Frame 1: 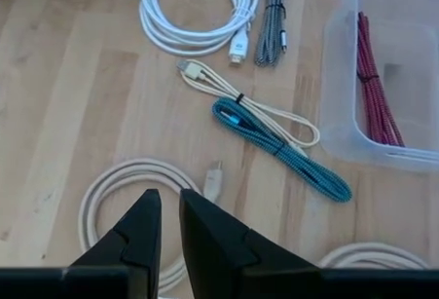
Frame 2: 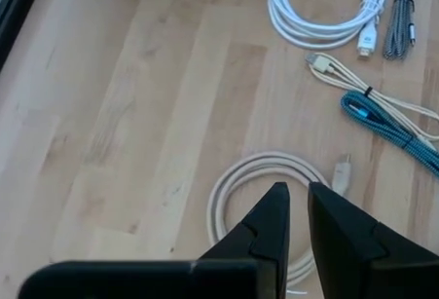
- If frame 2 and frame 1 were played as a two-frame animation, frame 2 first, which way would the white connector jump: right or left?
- left
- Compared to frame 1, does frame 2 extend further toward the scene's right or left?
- left
